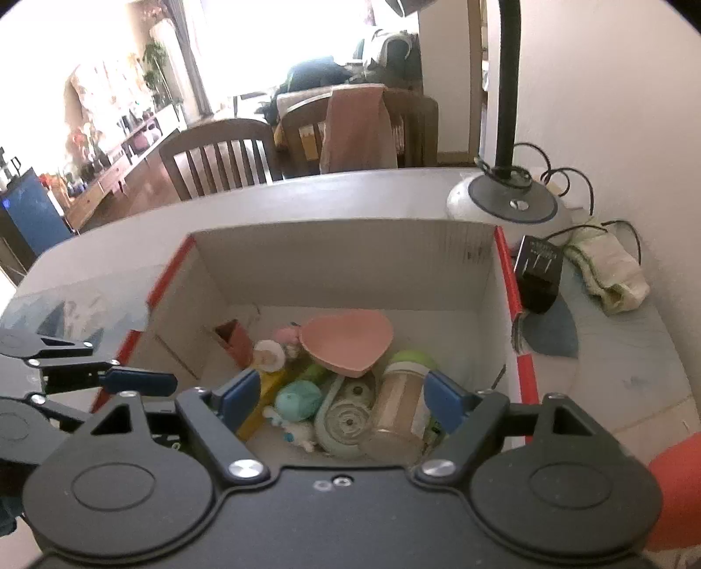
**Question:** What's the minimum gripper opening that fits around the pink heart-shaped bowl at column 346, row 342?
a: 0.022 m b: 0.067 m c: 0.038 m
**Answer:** b

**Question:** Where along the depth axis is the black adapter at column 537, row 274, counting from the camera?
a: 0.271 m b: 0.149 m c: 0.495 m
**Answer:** a

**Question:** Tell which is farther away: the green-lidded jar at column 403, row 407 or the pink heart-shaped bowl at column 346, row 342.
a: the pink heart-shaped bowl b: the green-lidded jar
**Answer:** a

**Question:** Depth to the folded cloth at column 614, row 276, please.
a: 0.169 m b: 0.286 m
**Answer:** b

